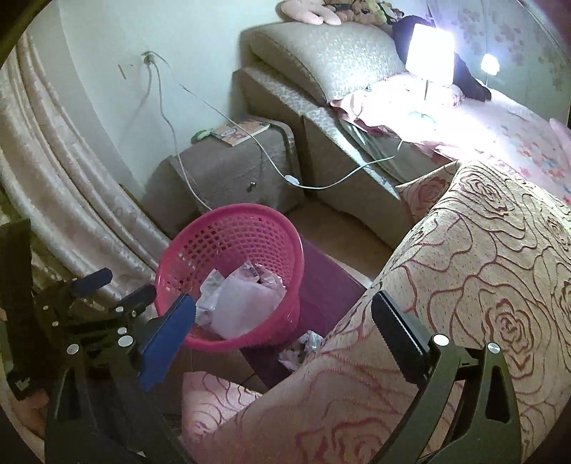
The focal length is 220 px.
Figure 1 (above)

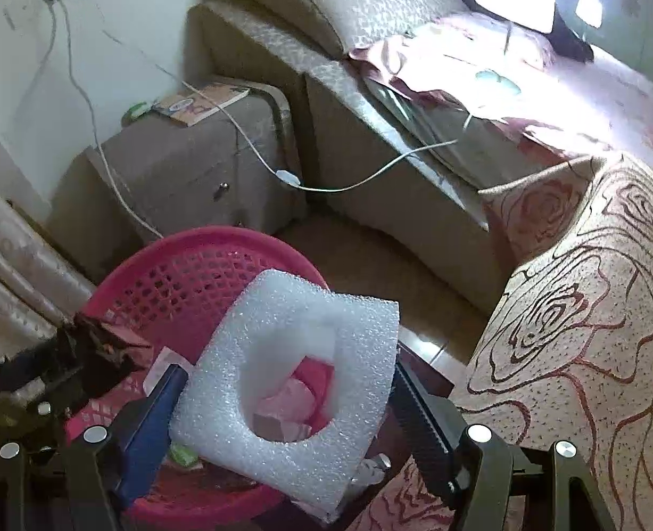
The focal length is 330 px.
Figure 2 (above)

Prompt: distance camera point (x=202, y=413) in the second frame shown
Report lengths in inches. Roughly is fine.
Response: Depth: 3 in.

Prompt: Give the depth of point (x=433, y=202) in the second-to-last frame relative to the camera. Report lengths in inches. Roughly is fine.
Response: Maybe 11 in.

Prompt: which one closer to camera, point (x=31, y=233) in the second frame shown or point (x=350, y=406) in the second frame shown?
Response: That would be point (x=350, y=406) in the second frame shown.

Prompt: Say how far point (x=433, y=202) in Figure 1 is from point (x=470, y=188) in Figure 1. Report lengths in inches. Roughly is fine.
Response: Roughly 5 in in a straight line.

